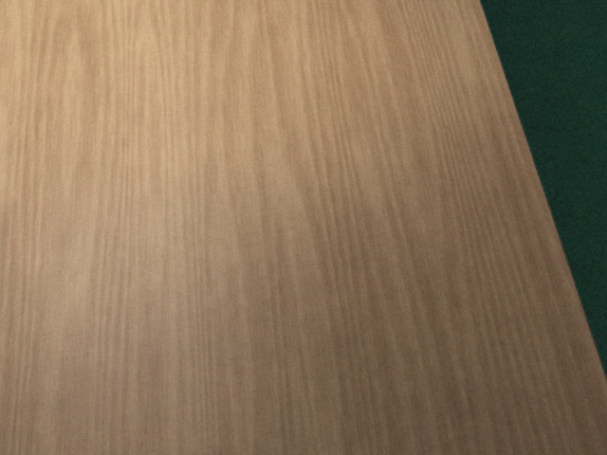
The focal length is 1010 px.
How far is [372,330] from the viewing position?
0.676m

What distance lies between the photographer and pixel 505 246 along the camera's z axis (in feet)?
2.392

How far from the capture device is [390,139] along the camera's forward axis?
0.791m

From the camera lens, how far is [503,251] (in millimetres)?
726

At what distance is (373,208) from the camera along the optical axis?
29.32 inches

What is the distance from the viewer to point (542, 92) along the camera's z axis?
5.758ft

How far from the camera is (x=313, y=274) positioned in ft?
2.306

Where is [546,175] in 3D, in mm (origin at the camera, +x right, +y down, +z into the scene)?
(392, -83, 1629)

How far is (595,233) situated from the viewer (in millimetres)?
1558

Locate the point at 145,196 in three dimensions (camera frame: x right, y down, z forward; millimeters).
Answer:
(-116, -23, 738)

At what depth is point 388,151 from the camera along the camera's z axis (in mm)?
783
